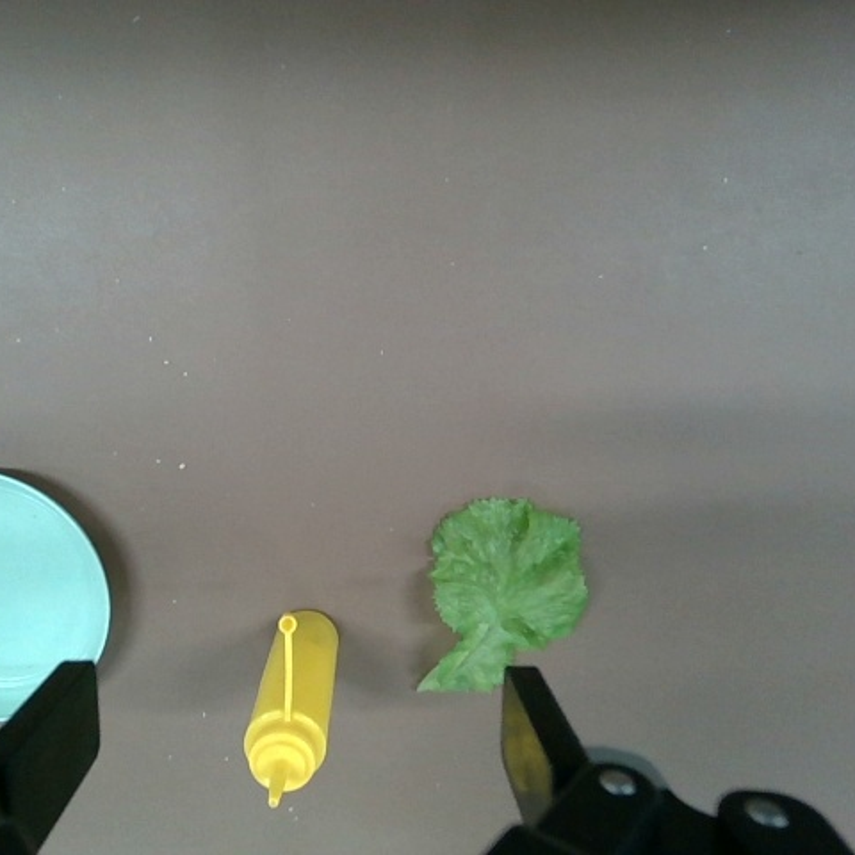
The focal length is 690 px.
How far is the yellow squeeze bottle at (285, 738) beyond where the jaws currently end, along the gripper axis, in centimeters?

20.4 centimeters

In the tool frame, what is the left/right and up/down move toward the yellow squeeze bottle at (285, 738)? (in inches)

0.9 inches to the left, then 5.4 inches down

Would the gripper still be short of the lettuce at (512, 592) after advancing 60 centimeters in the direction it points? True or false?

false

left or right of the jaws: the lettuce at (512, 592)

right

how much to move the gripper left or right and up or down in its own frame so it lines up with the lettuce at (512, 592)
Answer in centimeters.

13.1 centimeters to the right, then 9.8 centimeters down

